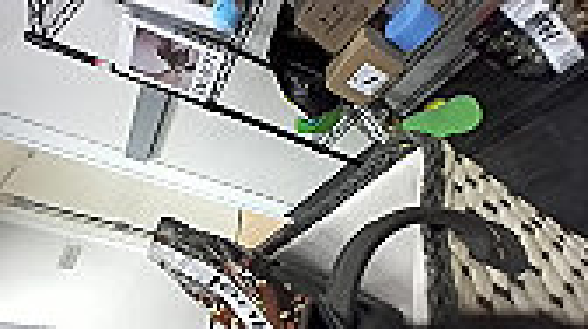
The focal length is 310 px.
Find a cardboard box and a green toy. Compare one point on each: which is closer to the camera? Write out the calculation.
Cardboard box: pixel (365, 68), depth ≈ 79.8 cm
Green toy: pixel (449, 117), depth ≈ 96.6 cm
Depths: 79.8 < 96.6
Closer: cardboard box
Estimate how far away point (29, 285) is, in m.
2.386
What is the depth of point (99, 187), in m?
2.522
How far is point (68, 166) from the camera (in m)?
2.479
